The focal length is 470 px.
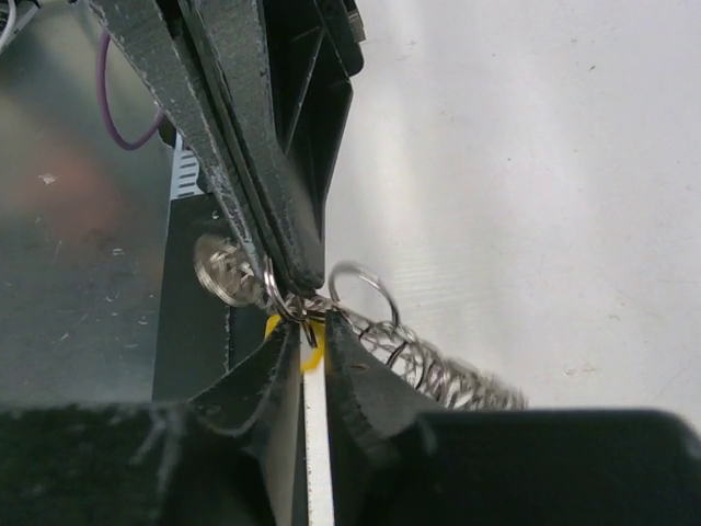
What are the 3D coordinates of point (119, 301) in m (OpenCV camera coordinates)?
(-0.210, 0.035, 0.414)

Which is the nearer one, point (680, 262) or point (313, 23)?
point (313, 23)

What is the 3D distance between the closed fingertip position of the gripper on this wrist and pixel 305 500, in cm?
23.3

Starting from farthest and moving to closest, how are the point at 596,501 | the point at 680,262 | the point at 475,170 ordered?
the point at 475,170
the point at 680,262
the point at 596,501

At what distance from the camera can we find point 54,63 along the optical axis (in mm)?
561

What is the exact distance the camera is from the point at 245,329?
386 millimetres

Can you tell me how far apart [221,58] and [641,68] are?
17.35 inches

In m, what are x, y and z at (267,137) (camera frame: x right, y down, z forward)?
(-0.021, -0.031, 0.116)

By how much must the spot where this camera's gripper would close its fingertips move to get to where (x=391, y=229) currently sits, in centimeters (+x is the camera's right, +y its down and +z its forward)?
(4.6, -4.7, 25.2)

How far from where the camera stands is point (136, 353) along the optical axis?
39.1 cm

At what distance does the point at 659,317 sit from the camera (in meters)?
0.34

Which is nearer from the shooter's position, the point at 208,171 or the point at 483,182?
the point at 208,171

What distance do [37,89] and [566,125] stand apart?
0.59 meters

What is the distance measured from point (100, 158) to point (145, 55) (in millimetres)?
435

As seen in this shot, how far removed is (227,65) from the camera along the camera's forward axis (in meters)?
0.11

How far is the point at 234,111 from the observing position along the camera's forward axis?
11.4 centimetres

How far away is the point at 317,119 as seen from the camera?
0.521 ft

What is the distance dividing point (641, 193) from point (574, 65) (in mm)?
139

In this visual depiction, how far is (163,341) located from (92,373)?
0.227ft

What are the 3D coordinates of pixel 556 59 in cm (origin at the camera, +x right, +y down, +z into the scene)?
(18.7, -18.5, 44.5)

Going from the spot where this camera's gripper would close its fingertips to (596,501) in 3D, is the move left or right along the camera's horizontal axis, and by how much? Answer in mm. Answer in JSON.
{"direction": "right", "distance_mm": 28}

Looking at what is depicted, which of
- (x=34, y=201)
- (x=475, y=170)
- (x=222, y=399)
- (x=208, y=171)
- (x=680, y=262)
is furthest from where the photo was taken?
(x=34, y=201)

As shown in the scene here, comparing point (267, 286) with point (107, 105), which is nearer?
point (267, 286)

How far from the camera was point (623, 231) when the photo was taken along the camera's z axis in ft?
1.22

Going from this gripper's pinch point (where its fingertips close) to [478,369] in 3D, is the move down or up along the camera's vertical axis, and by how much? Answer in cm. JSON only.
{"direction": "down", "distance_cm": 5.7}

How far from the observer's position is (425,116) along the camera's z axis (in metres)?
0.44
